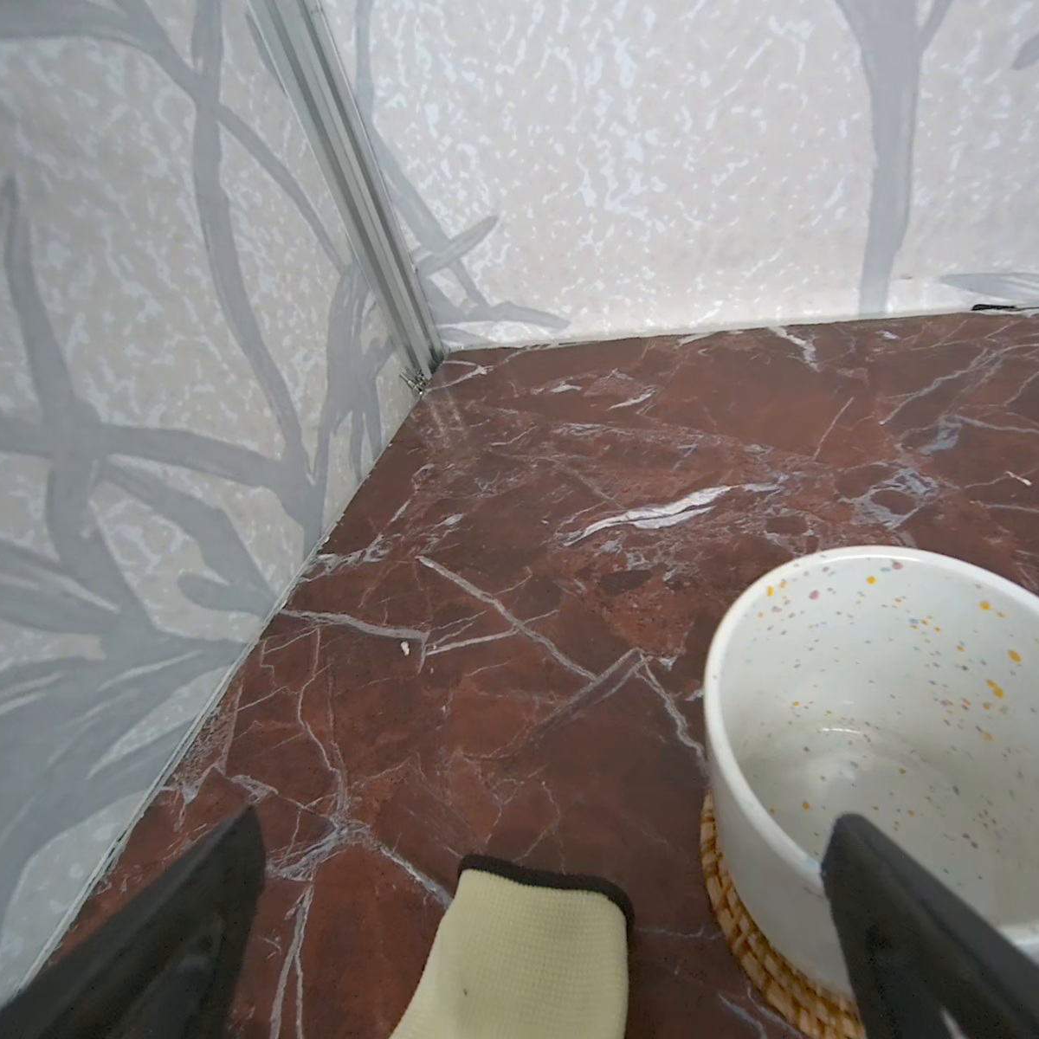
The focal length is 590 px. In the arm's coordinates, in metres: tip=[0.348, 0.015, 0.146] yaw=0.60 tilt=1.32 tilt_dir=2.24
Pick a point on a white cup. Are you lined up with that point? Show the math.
White cup: pixel (929, 719)
Spot straight below the gripper: (629, 1014)
Gap right in the image ≈ 0.108 m
Gap up in the image ≈ 0.064 m
Image right, in the arm's axes = (cos(yaw), sin(yaw)) = (cos(0.60), sin(0.60)) = (0.825, 0.565)
Image up, in the arm's axes = (-sin(yaw), cos(yaw)) = (-0.565, 0.825)
Move = gap right × image right + gap up × image up = 0.108 × (0.825, 0.565) + 0.064 × (-0.565, 0.825) = (0.053, 0.114) m
Target = tip + move = (0.348, 0.015) + (0.053, 0.114) = (0.401, 0.129) m
Distance to move = √(0.053² + 0.114²) = 0.126 m
Lined up (within 0.02 m)? 0.126 ≥ 0.02, so no
